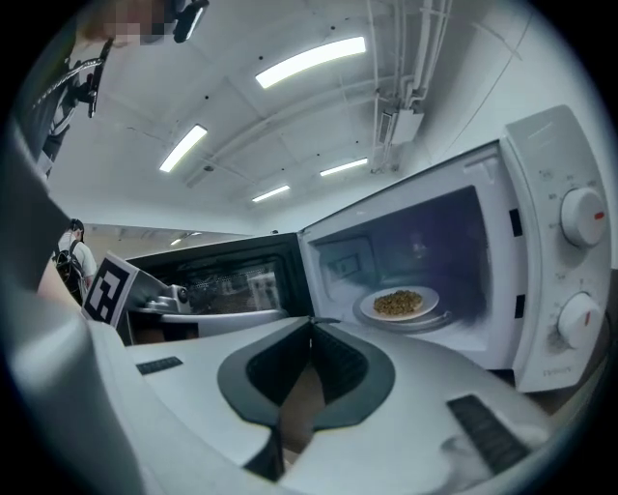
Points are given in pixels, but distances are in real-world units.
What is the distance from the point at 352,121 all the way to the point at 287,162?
6.482ft

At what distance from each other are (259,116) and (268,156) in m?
1.134

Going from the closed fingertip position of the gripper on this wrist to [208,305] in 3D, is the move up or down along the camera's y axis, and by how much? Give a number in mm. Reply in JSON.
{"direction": "down", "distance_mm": 59}

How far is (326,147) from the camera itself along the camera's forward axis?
10.960 ft

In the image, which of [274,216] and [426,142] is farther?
[274,216]

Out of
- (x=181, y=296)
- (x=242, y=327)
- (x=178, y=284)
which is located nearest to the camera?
(x=242, y=327)

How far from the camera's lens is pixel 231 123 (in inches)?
83.15

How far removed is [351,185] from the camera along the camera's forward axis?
4328 mm

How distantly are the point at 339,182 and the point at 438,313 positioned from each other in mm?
4868

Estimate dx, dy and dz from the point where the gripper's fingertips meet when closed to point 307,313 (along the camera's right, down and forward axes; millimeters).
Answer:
(3, 92, 183)

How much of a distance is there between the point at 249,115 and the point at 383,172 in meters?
4.026

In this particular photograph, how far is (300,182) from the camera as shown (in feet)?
15.012

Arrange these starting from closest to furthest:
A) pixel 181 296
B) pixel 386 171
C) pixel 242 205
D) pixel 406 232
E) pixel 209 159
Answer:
pixel 181 296 < pixel 406 232 < pixel 209 159 < pixel 386 171 < pixel 242 205

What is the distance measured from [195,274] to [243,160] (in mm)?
3912

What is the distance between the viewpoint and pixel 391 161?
368.1cm

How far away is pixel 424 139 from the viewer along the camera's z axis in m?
2.149

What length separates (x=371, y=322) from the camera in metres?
0.223

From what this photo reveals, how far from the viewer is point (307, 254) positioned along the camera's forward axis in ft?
1.000

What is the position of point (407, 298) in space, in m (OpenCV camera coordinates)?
(0.185, 0.101, 0.235)

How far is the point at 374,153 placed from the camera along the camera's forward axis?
3269 millimetres

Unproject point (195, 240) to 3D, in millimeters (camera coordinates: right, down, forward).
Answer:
(-3847, -147, 4186)

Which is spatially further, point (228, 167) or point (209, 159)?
point (228, 167)

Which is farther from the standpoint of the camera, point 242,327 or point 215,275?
point 215,275

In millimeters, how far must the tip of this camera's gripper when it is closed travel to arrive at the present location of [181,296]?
129

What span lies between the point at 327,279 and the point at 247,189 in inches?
195.84

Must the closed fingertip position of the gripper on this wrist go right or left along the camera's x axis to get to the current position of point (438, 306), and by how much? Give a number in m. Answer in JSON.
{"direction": "right", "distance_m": 0.225}

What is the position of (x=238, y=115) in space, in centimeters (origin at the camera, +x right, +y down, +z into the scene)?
(-131.7, -237.5, 199.5)
